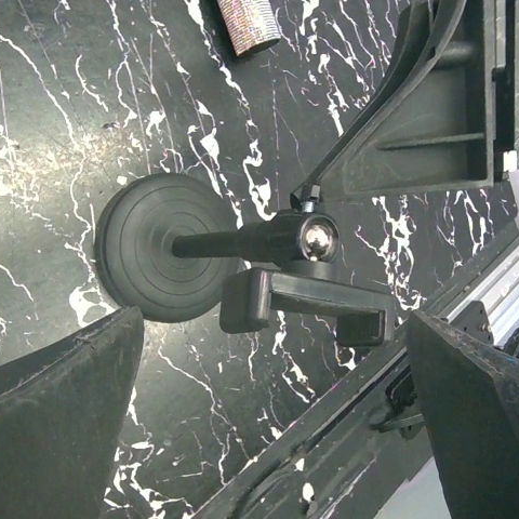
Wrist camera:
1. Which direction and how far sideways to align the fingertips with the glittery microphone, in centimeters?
left 1.6
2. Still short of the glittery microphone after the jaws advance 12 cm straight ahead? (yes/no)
yes
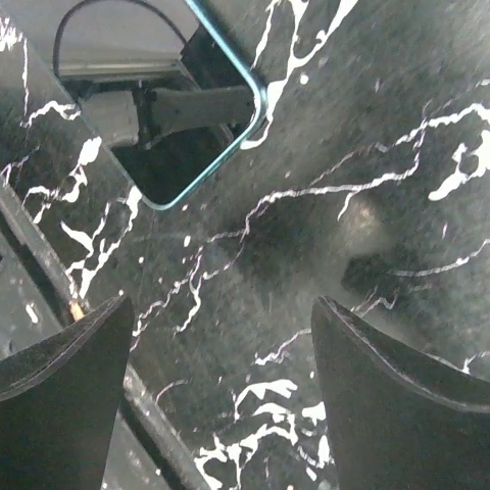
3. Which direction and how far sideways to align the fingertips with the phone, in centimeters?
left 2.7
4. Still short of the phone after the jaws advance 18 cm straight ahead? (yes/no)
no
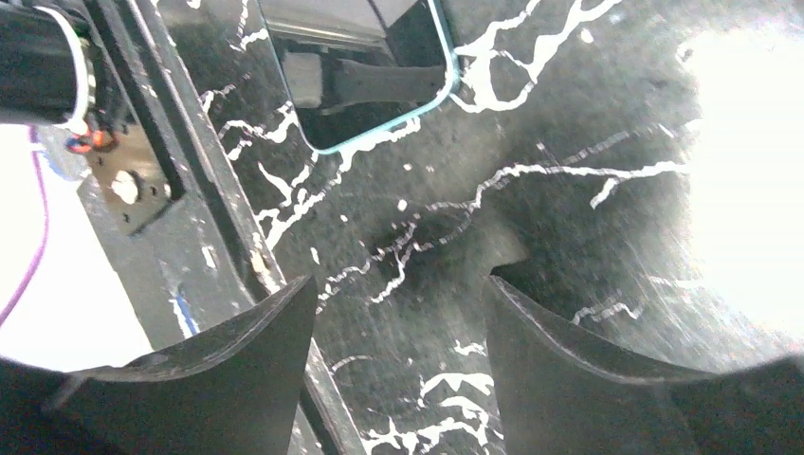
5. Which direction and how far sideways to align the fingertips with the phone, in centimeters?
left 1.2
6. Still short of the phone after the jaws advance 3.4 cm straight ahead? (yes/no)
yes
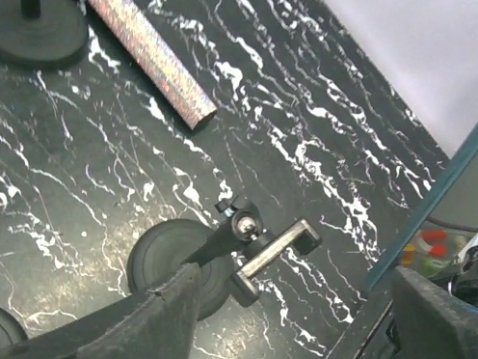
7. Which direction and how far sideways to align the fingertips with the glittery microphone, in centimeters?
left 16.3
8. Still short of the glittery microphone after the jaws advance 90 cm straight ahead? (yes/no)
no
